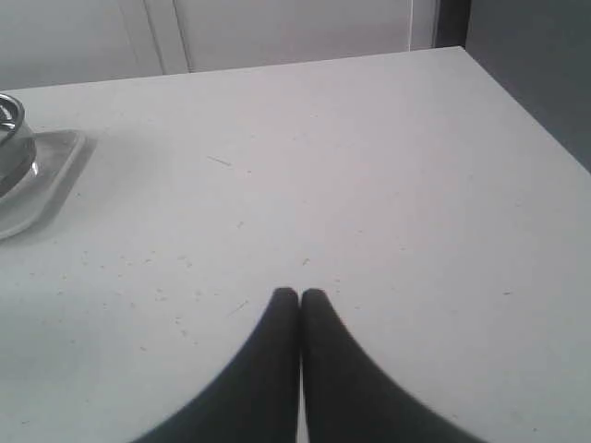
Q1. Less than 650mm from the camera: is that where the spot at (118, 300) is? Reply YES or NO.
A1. YES

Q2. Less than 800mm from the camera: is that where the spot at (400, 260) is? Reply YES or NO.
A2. YES

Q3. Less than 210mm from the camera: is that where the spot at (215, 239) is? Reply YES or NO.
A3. NO

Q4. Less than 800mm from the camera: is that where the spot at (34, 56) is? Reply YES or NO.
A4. NO

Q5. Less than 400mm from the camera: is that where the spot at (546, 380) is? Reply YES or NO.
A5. YES

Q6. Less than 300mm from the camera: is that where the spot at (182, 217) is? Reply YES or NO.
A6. NO

